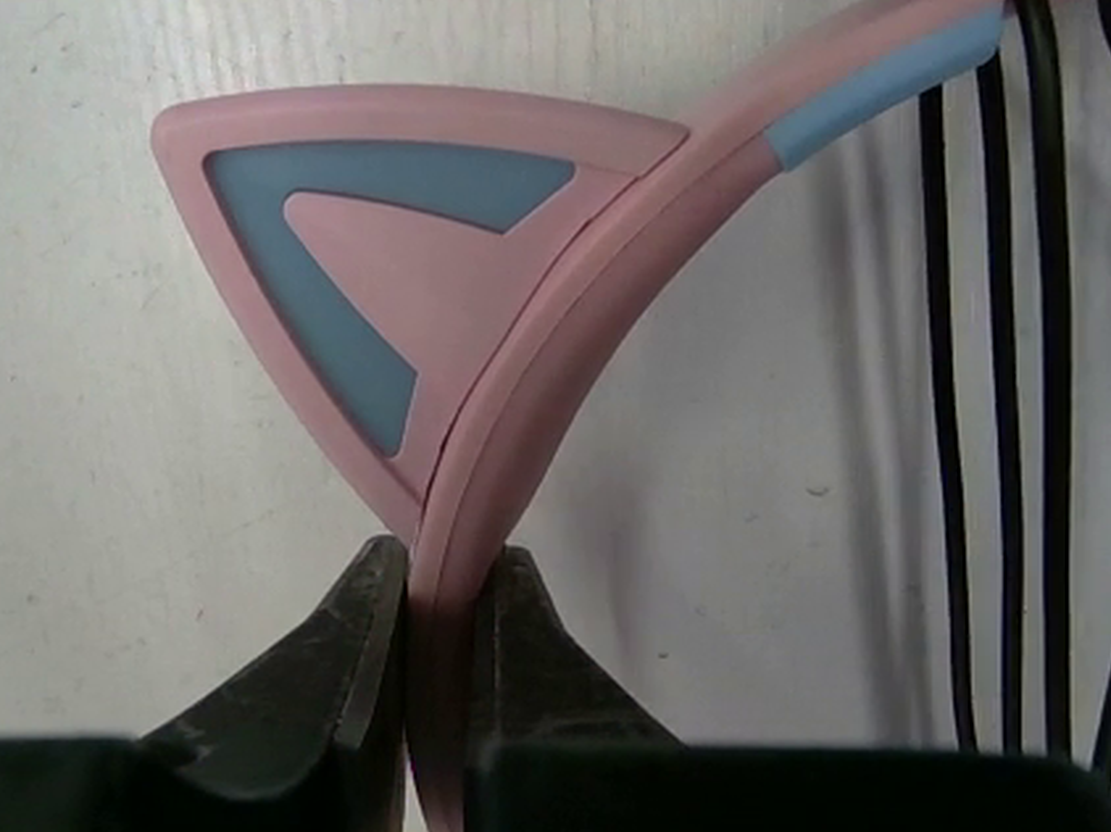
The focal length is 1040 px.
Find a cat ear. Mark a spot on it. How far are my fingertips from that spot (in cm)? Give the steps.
Where the fingertips would meet: at (453, 571), depth ≈ 14.9 cm
Cat ear: at (380, 227), depth ≈ 10.7 cm
Ahead = object depth − fingertip depth = 10.7 − 14.9 = -4.2 cm
Right of the fingertips ≈ -0.6 cm
Down from the fingertips ≈ -4.0 cm
Distance = √(ahead² + right² + down²) = √((-4.2)² + (-0.6)² + (-4.0)²) = 5.8 cm
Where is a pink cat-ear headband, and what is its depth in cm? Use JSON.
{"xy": [433, 259], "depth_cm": 10.8}
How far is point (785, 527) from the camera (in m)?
0.176
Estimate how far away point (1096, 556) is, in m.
0.166
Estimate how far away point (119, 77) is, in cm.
17.6
